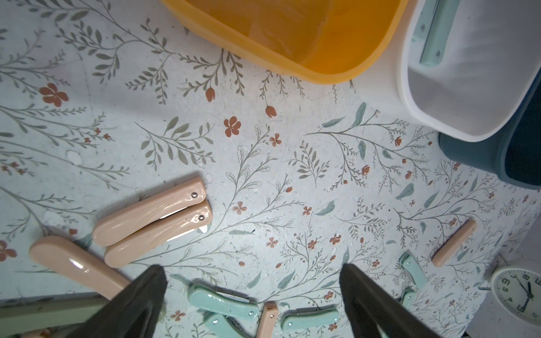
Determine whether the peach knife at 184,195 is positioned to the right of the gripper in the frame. No.
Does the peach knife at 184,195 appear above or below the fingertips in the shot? In the shot, the peach knife at 184,195 is above the fingertips.
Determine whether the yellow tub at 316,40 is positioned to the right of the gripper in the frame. Yes.
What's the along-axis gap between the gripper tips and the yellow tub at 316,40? About 13.8cm along the axis.
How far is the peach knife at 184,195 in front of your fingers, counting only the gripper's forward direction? 8.2cm from the fingertips.
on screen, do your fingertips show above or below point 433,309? The fingertips appear above point 433,309 in the shot.
